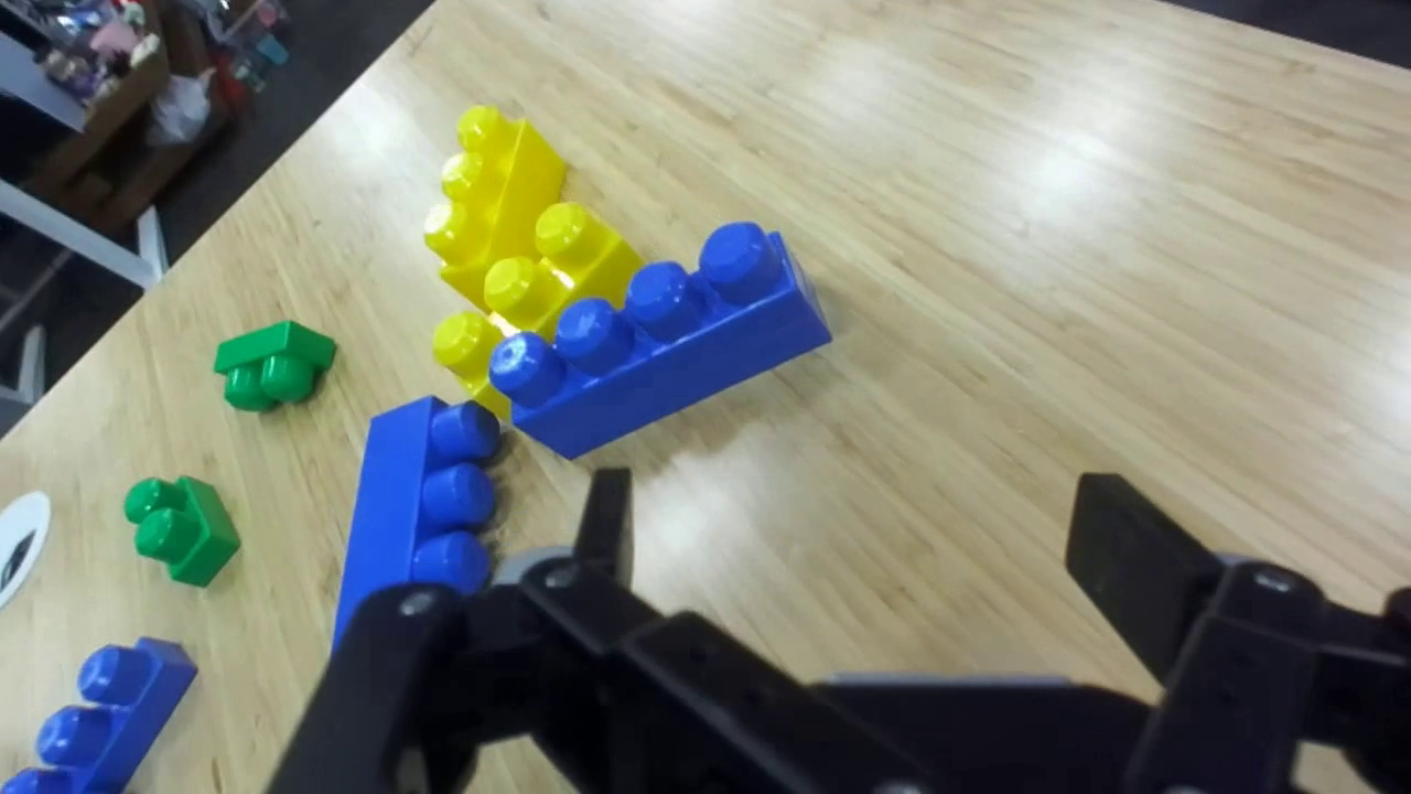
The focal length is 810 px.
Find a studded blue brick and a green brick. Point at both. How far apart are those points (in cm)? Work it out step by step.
Studded blue brick: at (423, 505), depth ≈ 33.3 cm
Green brick: at (189, 538), depth ≈ 42.3 cm
Gap in the image plane ≈ 15.7 cm
Depth gap = 42.3 − 33.3 = 9.0 cm
Total distance = √(gap in the image plane² + depth gap²) = √(15.7² + 9.0²) = 18.1 cm
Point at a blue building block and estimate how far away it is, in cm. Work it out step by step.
Pixel: (708, 326)
Edge pixels: (513, 406), (802, 272)
Size in pixels = √((802 − 513)² + (406 − 272)²) = 319 px
Physical size ≈ 12.0 cm
Depth = focal length × physical size ÷ size in pixels = 810 × 12.0 ÷ 319 = 30.5 cm
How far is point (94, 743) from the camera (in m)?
0.380
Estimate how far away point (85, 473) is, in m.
0.554
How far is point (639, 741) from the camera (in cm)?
9.6
